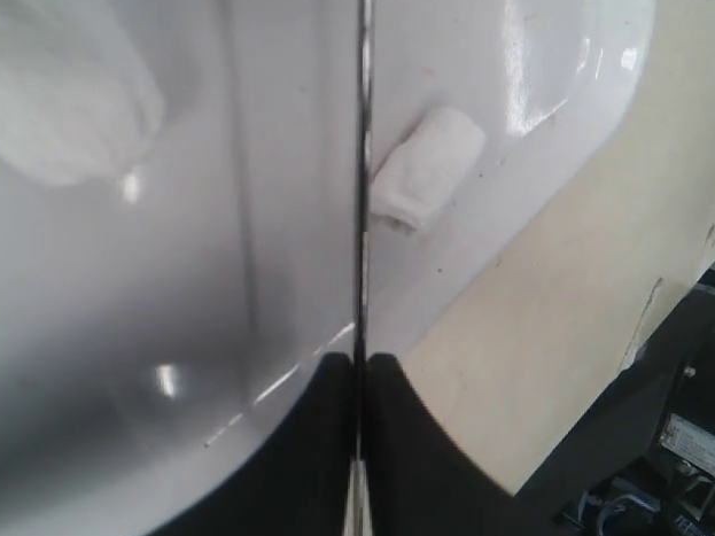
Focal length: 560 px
The photo places the point at column 236, row 463 at a depth of 5.3 in.
Looking at the point at column 600, row 45 and the point at column 200, row 220, what sits nearer the lens is the point at column 200, row 220.
Given the point at column 562, row 294 and the point at column 598, row 118, the farther one from the lens is the point at column 562, row 294.
The point at column 380, row 311 lies at roughly 5.9 in from the camera.
As the crow flies, the point at column 380, row 311 to the point at column 236, row 463 is 2.0 in.
The point at column 409, row 94 lies at roughly 5.1 in from the camera.
Straight-line distance, the point at column 562, row 294 to the point at column 600, row 45: 4.4 in.
The direct distance between the point at column 598, row 118 and the point at column 409, row 94 works out to 3.8 in.
